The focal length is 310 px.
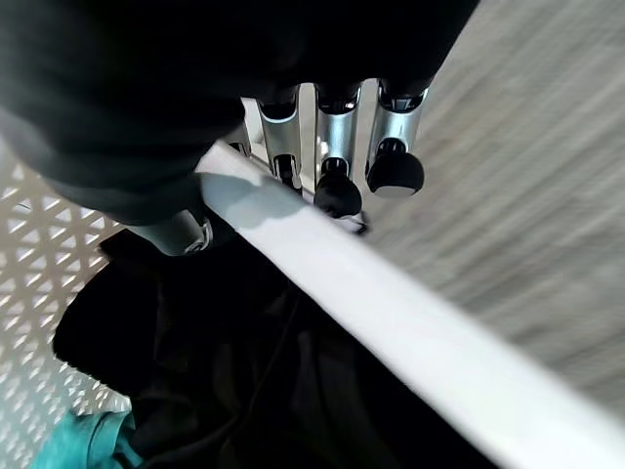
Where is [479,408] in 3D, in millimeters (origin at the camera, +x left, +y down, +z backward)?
(-37, 33, -64)

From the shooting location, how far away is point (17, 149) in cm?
6.6

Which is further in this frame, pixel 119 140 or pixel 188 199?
pixel 188 199

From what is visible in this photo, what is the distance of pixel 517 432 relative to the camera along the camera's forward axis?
0.06 m

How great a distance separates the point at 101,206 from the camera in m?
0.08

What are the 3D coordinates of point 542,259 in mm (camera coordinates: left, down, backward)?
(-494, 20, -625)

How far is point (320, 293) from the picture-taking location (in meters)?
0.08

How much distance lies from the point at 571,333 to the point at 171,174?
0.71 metres

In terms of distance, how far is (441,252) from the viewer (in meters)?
0.81

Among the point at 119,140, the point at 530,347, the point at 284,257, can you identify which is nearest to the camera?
the point at 119,140

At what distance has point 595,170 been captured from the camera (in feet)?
2.00

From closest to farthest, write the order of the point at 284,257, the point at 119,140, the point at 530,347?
the point at 119,140
the point at 284,257
the point at 530,347

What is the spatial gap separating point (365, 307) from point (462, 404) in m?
0.03

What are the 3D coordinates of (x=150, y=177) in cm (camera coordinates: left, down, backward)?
(3.7, -1.8, -7.7)

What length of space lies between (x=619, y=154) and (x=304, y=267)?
818 millimetres

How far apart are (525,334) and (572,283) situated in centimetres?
12.5

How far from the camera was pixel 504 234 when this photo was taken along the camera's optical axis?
2.310 ft

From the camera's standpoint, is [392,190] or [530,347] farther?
[530,347]

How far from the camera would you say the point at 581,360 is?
0.52 m

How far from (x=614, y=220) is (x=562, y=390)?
0.72 meters

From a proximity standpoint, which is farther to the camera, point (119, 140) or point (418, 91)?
point (418, 91)

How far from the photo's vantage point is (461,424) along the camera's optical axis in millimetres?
65

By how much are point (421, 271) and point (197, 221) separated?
83.0cm
